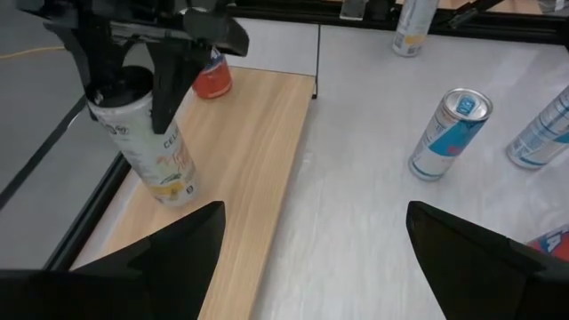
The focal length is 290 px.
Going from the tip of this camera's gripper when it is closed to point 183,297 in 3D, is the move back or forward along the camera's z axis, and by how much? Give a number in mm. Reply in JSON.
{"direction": "back", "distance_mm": 35}

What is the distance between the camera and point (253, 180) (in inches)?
14.97

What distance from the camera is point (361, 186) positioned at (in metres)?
0.419

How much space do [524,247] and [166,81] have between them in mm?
236

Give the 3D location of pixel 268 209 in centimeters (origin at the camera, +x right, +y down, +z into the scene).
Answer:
(-2.2, 5.7, 35.6)

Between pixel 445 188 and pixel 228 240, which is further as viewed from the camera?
pixel 445 188

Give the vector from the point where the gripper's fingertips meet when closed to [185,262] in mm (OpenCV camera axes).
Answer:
(-37, 7, -35)

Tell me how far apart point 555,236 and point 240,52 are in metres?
0.351

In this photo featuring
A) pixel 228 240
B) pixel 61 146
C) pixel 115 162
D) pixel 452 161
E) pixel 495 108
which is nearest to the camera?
pixel 228 240

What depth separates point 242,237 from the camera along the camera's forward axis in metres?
0.339

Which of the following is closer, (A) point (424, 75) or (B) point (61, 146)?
(A) point (424, 75)

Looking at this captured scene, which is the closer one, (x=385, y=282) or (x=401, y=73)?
(x=385, y=282)

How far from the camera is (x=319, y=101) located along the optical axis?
1.687ft

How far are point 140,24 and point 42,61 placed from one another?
244.8 cm

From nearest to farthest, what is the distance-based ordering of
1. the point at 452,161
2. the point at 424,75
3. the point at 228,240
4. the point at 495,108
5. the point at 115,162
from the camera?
the point at 228,240, the point at 452,161, the point at 115,162, the point at 495,108, the point at 424,75

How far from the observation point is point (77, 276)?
42 mm

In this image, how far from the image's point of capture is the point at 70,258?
369 millimetres

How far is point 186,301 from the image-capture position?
0.076 meters

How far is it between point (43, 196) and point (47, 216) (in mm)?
128

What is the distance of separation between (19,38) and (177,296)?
3.021 m

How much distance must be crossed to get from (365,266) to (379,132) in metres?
0.217

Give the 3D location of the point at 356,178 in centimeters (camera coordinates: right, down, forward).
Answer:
(10.4, 2.3, 42.7)

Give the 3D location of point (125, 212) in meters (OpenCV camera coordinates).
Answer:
(-0.203, 0.063, 0.361)

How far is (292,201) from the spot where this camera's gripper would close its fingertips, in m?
0.304

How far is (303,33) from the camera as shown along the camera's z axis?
24.62 inches

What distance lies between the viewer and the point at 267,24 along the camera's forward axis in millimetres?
650

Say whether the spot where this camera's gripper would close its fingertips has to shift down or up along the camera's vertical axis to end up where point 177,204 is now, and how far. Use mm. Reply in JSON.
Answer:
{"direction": "down", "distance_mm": 32}
